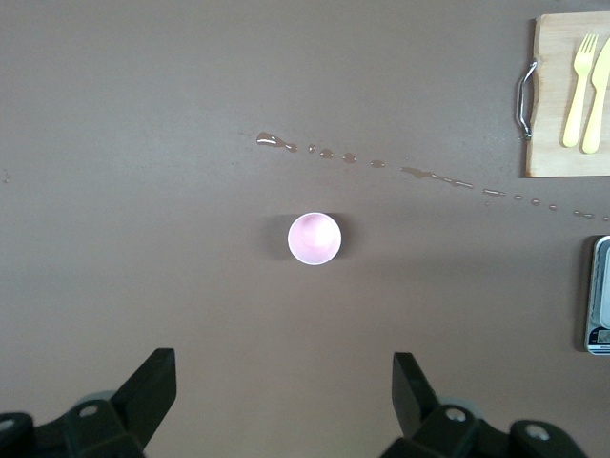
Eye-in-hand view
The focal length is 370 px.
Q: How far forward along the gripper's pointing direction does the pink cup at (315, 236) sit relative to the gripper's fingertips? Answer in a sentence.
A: Along the gripper's pointing direction, the pink cup at (315, 236) lies ahead of the fingertips by 44.7 centimeters.
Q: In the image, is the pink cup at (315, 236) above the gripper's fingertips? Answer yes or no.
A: Yes.
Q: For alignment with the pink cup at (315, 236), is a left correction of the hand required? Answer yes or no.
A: no
